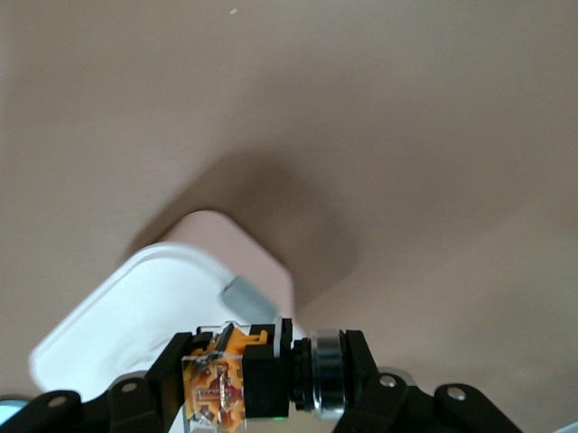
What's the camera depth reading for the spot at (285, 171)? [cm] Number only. 46.0
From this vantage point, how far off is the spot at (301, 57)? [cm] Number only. 39.3
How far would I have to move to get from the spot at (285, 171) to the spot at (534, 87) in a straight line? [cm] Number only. 30.4
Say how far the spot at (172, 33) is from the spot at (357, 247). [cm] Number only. 36.0
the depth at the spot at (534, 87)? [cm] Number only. 39.4
